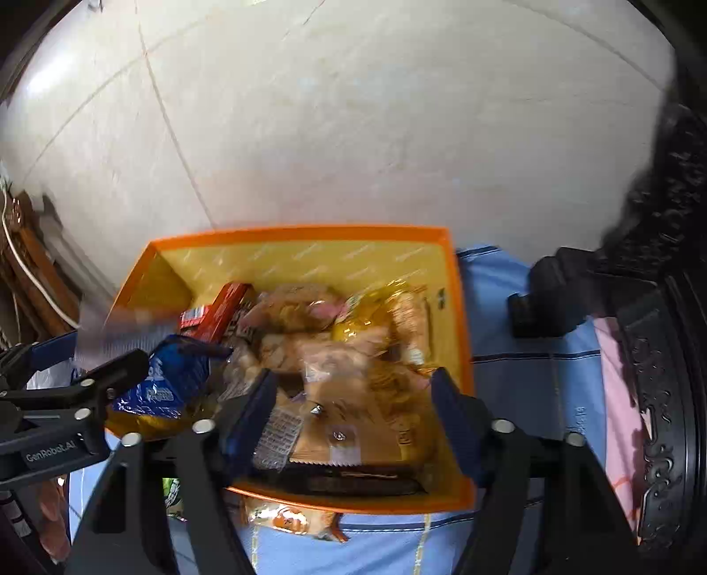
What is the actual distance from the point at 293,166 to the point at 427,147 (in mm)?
130

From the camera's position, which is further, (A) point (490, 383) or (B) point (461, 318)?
(A) point (490, 383)

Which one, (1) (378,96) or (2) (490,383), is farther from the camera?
(2) (490,383)

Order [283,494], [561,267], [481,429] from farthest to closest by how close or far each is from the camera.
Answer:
[561,267]
[283,494]
[481,429]

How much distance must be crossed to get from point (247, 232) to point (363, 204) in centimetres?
12.2

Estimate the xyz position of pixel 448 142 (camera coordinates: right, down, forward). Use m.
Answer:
(0.083, -0.142, 0.204)

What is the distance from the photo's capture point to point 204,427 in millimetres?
70

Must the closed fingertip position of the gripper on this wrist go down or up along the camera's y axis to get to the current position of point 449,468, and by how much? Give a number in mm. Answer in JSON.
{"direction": "down", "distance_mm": 79}

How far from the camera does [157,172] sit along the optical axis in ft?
0.782

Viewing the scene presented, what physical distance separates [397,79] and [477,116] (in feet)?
0.243

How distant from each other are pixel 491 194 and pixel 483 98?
0.104m

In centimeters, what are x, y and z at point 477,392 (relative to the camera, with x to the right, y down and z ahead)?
(12.4, 9.2, 24.5)

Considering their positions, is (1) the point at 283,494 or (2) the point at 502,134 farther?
(2) the point at 502,134

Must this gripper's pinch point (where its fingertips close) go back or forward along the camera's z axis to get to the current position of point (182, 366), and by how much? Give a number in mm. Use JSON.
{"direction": "forward", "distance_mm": 35}

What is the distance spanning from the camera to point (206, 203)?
0.282 metres

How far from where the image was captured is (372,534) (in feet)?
0.581

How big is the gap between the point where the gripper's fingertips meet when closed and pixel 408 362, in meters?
0.127

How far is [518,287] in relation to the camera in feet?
0.977

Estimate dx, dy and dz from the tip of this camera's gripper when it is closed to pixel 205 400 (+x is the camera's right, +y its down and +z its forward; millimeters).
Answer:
(-122, 44, 58)

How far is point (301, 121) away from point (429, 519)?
1.227ft

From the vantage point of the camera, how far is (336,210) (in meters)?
0.284

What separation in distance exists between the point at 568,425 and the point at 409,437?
196mm

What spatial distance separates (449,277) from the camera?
213mm

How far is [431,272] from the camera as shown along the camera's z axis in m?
0.260

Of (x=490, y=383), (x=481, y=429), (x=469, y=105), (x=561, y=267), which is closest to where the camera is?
(x=481, y=429)

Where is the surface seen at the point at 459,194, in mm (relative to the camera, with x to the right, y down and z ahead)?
(107, -108, 248)

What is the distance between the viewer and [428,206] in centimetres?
26.6
